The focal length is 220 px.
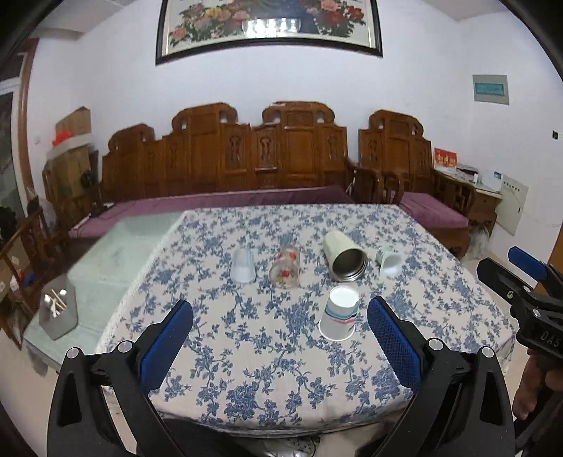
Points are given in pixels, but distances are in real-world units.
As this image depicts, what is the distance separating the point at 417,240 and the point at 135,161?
1.96 meters

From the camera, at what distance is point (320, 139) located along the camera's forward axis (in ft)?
4.68

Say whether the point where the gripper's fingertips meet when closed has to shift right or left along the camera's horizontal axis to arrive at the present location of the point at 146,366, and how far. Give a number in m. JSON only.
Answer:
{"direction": "left", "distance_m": 0.050}

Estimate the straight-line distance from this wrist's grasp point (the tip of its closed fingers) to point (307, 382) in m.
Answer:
0.25

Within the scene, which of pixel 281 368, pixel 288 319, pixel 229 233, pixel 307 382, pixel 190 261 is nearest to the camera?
pixel 307 382

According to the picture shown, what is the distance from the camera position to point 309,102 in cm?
132.8

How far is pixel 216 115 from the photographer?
1.34 meters

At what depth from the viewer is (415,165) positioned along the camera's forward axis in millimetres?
1460

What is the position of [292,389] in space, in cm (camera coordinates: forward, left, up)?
(27.4, -1.7, -23.2)

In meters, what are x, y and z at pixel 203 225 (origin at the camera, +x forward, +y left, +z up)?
(0.767, 0.287, 0.051)

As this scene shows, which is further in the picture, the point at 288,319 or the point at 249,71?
the point at 249,71

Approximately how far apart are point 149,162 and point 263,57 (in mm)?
1204

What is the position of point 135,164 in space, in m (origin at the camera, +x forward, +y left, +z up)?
(1.421, 1.206, 0.617)

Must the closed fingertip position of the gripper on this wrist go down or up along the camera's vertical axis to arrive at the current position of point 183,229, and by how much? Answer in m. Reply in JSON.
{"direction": "up", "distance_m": 0.070}

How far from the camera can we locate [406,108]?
1319mm

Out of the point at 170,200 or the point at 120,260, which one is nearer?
the point at 120,260

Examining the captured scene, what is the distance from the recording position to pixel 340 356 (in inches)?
12.70

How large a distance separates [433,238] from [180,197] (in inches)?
61.43

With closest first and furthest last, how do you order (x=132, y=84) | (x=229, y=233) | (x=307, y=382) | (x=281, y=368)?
(x=307, y=382) → (x=281, y=368) → (x=229, y=233) → (x=132, y=84)

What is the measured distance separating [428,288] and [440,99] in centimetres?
190.9

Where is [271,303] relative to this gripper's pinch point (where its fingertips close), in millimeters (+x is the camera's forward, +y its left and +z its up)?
(308, 19, -101)

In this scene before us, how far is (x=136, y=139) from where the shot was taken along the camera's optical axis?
4.440ft

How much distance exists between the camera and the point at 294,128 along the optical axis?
1403mm

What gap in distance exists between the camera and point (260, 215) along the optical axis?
32.67 inches

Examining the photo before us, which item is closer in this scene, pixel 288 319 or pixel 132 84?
pixel 288 319

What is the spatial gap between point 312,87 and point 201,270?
1478mm

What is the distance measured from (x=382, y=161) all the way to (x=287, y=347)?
62.32 inches
